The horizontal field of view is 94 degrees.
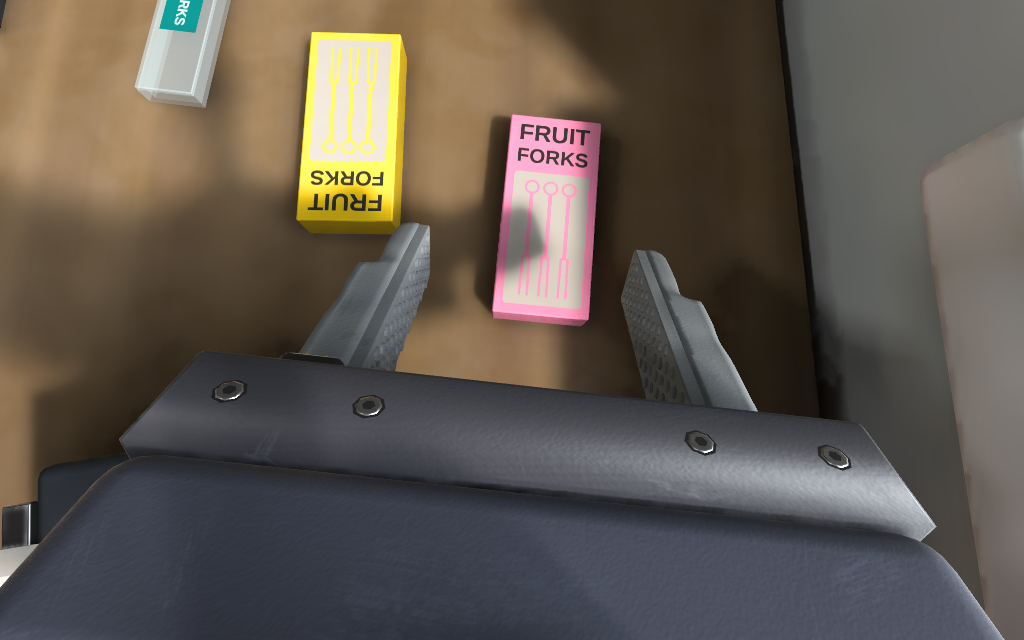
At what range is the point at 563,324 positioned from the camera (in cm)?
23.1

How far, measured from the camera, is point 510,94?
9.93 inches

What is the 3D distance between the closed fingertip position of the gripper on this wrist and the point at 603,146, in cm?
12.0

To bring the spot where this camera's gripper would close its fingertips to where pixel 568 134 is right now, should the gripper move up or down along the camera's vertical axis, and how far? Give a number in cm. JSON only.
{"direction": "up", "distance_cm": 7.0}

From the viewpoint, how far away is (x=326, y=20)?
10.07 inches

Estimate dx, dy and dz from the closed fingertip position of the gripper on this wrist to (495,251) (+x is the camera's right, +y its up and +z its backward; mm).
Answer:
(-14, 15, -75)

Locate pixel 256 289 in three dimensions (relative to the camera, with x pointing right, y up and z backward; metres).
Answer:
(-0.123, 0.015, -0.230)

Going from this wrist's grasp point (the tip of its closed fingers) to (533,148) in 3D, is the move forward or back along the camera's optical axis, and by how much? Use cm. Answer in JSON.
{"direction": "forward", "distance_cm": 6.5}

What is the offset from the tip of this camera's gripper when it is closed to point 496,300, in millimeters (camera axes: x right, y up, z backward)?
(-13, -11, -52)

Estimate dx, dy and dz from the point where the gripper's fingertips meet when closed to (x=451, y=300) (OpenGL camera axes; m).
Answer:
(-0.035, -0.010, -0.070)

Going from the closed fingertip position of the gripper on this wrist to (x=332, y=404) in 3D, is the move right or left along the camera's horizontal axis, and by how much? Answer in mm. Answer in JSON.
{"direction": "left", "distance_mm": 32}

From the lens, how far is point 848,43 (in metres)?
0.234

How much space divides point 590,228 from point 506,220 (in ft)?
0.129

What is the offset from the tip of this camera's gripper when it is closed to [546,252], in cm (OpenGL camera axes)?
(1.0, 1.2, -5.7)

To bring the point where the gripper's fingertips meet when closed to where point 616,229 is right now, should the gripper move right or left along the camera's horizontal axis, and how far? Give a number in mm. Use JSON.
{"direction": "right", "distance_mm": 47}

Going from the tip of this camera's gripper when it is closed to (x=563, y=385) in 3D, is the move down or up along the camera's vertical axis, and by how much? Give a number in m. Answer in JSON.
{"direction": "down", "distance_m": 0.051}

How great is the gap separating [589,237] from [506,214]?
0.040 meters

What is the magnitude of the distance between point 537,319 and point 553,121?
9.6 cm

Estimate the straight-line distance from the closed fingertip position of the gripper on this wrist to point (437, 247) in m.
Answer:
0.087

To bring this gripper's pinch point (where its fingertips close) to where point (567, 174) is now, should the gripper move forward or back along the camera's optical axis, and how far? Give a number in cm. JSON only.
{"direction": "forward", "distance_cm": 6.4}
